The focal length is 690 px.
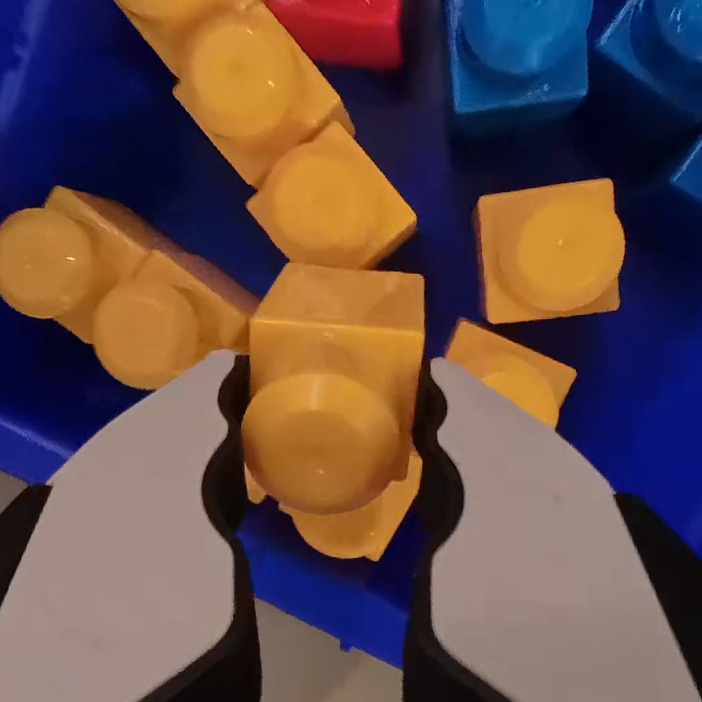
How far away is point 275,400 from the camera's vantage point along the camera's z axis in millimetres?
113

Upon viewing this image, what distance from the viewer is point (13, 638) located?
0.069 meters

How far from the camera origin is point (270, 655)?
9.10 inches

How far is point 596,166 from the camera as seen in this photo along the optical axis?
20.6 cm

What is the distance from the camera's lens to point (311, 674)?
23.0cm

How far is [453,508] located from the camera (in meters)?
0.093

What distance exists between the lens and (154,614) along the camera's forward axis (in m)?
0.073

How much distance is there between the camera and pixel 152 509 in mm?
87

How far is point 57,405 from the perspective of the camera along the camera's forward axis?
0.657ft
